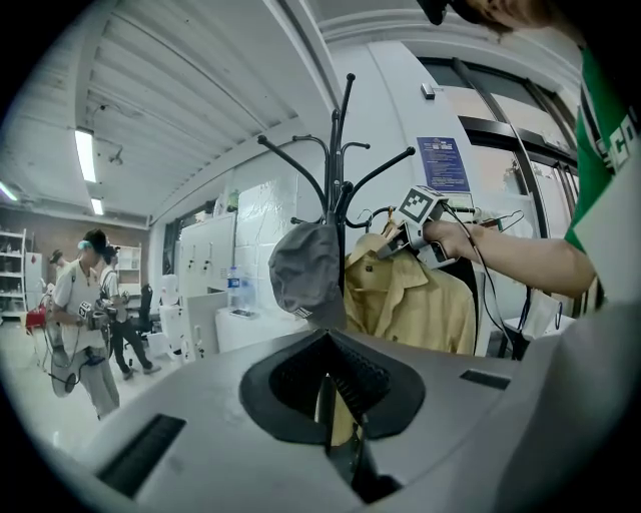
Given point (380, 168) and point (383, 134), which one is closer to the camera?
point (380, 168)

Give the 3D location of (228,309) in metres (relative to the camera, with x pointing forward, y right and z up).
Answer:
(0.689, -0.483, -0.276)

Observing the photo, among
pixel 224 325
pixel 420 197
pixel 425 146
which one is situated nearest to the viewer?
pixel 420 197

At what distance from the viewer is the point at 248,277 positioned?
751 mm

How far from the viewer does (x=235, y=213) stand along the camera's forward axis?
32.23 inches

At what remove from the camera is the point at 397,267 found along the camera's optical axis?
0.329 m

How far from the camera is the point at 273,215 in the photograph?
69.4 cm

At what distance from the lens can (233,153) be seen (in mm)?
1481

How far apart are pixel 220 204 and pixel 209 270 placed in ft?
1.641

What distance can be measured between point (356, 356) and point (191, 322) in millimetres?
875

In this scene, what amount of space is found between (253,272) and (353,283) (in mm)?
540

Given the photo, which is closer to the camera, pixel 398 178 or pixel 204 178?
pixel 398 178

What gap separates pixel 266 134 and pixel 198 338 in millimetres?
1814

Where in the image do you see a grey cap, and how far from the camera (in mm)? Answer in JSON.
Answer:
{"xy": [305, 271], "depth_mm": 302}

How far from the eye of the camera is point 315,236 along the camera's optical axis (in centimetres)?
31.0

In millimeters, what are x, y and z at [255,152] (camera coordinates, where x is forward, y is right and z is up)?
(1373, -716, 1118)

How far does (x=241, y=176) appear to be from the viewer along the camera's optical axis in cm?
151.2

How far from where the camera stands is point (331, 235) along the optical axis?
1.035 ft
